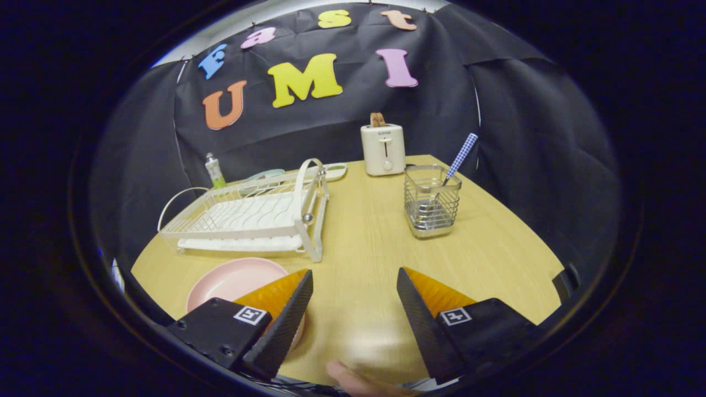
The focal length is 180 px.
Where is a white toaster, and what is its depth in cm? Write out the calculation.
Pixel: (383, 149)
Edge pixels: (363, 151), (404, 147)
Apparent size = sqrt((404 - 363)^2 + (151 - 147)^2) = 41 px
Physical size: about 11.9 cm
Distance = focal length * physical size / apparent size = 180 * 11.9 / 41 = 52.2 cm
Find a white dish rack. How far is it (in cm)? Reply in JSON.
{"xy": [248, 216], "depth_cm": 37.8}
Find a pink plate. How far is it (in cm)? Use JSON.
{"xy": [231, 282], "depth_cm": 19.6}
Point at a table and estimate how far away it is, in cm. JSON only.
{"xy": [364, 242], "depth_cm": 27.9}
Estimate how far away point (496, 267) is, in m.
0.177
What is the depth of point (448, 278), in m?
0.188
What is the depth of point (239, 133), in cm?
69.6
